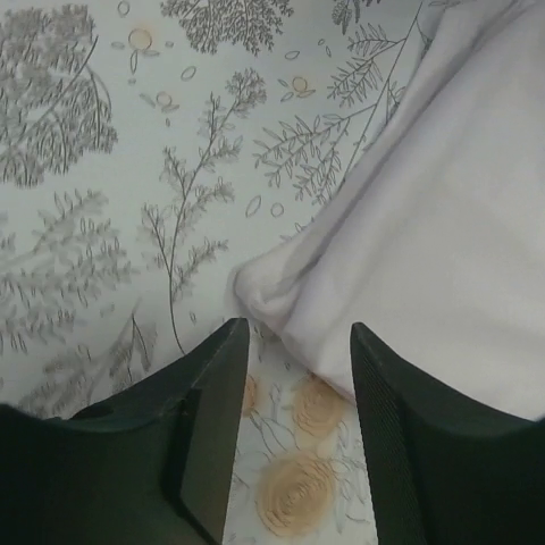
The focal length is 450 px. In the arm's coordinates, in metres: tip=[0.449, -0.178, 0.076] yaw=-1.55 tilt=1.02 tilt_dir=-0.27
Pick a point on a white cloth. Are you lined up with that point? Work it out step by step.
White cloth: at (496, 235)
Going straight down, the gripper lands at: (246, 324)
Offset right in the image ≈ 0.125 m
Offset up in the image ≈ 0.045 m
Image right, in the arm's axes = (cos(yaw), sin(yaw)) = (cos(-1.55), sin(-1.55)) = (0.021, -1.000)
Image up, in the arm's axes = (-sin(yaw), cos(yaw)) = (1.000, 0.021)
Move = offset right · image right + offset up · image up = 0.125 · (0.021, -1.000) + 0.045 · (1.000, 0.021) = (0.048, -0.124) m
Goal = tip + move = (0.449, -0.178) + (0.048, -0.124) = (0.497, -0.302) m
Distance to move = √(0.048² + (-0.124)²) = 0.133 m
Lined up (within 0.02 m)? 0.133 ≥ 0.02, so no
